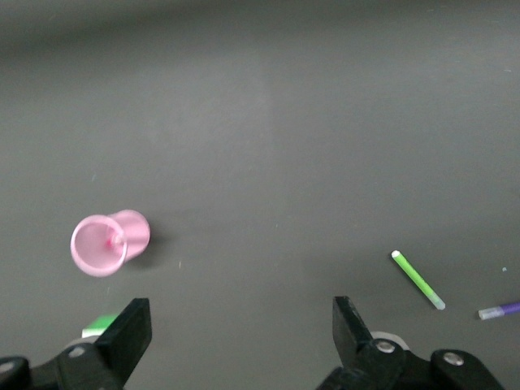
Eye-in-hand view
Query: Which side edge of the image, right or left, would the pink cup reach if pushed sideways along the longest route out?
Result: right
Query: If this photo were rotated a quarter turn clockwise, which part would the pink cup end up in, bottom or top?
Result: top
